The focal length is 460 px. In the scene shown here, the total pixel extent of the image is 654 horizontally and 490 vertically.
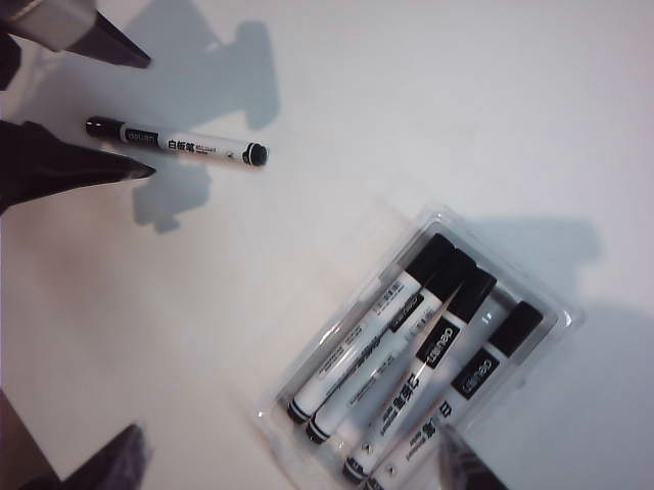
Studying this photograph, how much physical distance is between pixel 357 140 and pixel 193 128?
0.412ft

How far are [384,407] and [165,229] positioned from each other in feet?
0.651

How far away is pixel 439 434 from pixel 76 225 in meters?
0.299

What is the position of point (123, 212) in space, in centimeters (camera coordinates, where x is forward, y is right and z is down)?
(35.0, -15.7, -2.3)

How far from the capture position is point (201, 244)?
1.088 feet

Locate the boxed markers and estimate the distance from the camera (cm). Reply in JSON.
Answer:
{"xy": [393, 347], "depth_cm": 27.6}

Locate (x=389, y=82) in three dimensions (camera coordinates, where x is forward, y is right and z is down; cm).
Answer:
(31.9, 3.9, -11.1)

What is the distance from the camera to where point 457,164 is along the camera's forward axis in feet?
0.986

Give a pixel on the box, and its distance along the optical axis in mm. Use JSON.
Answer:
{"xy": [493, 304], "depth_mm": 275}

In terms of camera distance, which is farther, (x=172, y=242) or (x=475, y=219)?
(x=172, y=242)

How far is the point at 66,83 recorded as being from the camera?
15.02 inches

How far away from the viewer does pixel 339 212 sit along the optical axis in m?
0.313

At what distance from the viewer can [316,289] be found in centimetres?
30.8

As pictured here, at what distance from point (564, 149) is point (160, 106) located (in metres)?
0.287

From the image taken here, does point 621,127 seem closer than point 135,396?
Yes

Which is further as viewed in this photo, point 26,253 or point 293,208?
point 26,253

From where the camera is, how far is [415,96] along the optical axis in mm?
314

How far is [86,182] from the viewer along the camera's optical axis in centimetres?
26.3

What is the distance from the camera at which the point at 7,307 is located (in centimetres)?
35.9

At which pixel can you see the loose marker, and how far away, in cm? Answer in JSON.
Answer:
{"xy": [175, 144], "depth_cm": 33.5}
